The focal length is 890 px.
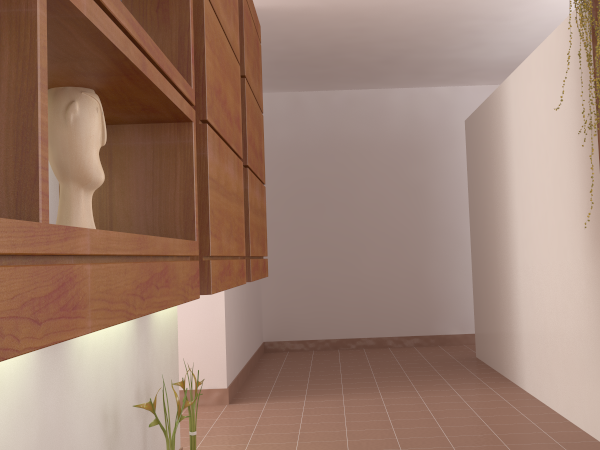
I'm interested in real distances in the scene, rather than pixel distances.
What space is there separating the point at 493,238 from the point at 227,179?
162 inches

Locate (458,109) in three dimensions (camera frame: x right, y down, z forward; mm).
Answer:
(1545, -1126, 8547)

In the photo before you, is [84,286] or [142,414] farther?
[142,414]

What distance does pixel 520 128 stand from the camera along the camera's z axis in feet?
17.6

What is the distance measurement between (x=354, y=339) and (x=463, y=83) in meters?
2.67

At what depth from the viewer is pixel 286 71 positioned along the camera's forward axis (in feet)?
25.1

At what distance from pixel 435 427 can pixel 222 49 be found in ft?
8.61

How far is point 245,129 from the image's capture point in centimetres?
332

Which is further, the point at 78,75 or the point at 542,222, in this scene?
the point at 542,222

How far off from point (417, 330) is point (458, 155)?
1733mm

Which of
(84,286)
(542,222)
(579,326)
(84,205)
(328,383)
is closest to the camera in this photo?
(84,286)

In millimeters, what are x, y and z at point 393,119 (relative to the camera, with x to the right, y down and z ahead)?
(910, -1027, 8563)

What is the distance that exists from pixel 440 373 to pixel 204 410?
197 centimetres

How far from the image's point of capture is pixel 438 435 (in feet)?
14.2

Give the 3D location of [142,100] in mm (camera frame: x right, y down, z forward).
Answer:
(-300, -238, 1697)

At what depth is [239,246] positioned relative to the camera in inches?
114

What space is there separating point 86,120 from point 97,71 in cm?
14

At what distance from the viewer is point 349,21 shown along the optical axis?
19.9ft

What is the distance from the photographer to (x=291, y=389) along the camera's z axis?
19.8ft

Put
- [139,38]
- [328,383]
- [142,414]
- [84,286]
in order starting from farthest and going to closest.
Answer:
1. [328,383]
2. [142,414]
3. [139,38]
4. [84,286]

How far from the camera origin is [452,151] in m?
8.53

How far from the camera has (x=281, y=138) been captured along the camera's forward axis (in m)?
8.60

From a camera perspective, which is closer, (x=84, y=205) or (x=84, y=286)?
(x=84, y=286)
